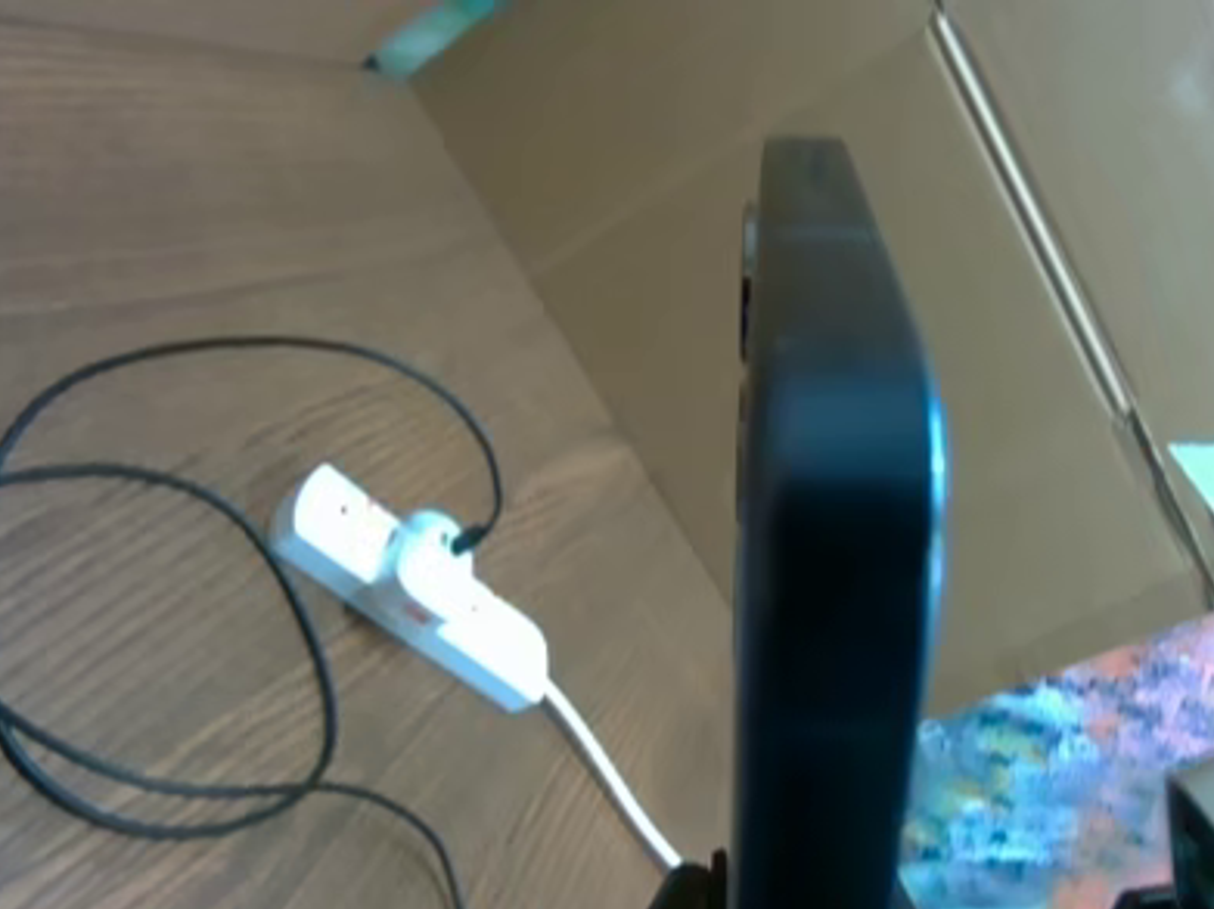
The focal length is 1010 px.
How wide should I open the fingers to get around the white adapter?
Options: 112 mm | 69 mm | 42 mm | 184 mm
69 mm
